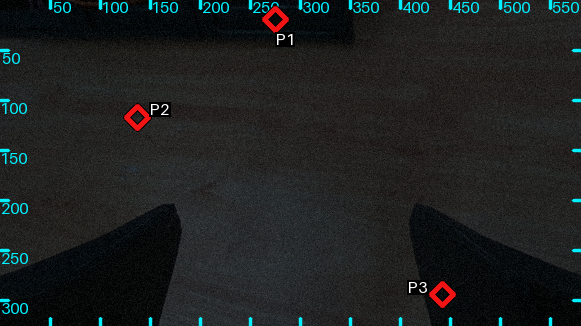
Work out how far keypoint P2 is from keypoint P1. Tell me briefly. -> ~6.2 inches
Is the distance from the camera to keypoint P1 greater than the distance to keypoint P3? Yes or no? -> Yes
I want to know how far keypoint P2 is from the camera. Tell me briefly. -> Roughly 14.1 inches.
